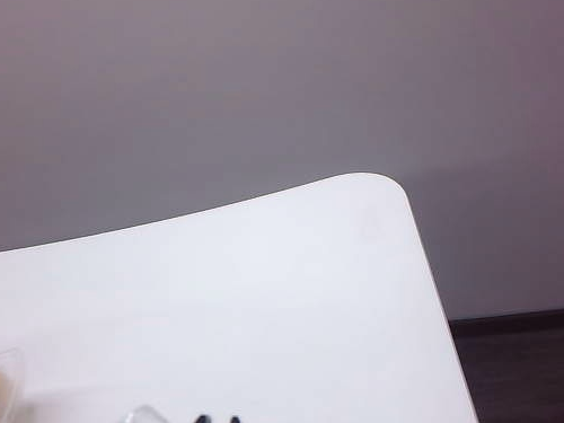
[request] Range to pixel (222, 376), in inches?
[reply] That's 13.4 inches.
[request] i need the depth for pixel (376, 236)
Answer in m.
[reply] It's about 0.413 meters away.
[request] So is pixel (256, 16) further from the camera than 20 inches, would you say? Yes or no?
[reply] Yes
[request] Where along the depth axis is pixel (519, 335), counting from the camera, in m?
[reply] Maybe 1.254 meters.
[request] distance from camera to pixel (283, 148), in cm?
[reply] It's roughly 81.3 centimeters from the lens.
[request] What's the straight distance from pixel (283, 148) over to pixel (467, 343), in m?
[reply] About 0.769 meters apart.
